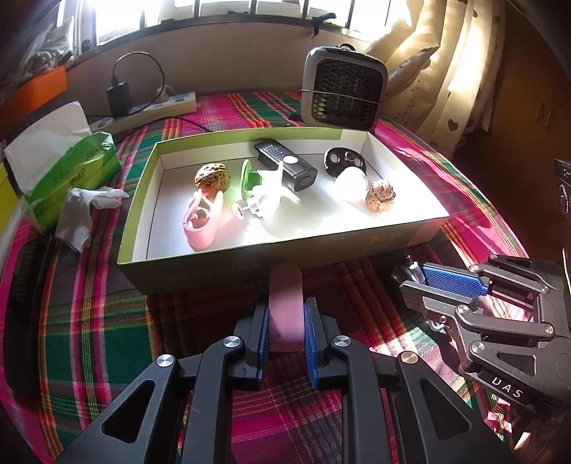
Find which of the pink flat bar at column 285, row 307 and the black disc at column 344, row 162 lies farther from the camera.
The black disc.
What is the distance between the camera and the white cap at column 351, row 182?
Around 18.1 cm.
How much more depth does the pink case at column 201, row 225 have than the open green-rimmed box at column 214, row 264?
Around 3.2 cm.
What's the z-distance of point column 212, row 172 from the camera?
Around 16.3 cm.
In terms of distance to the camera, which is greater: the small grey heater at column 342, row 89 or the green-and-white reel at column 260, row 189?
The small grey heater.
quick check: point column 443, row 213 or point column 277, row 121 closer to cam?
Point column 443, row 213.
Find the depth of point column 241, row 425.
Around 8.4 cm.
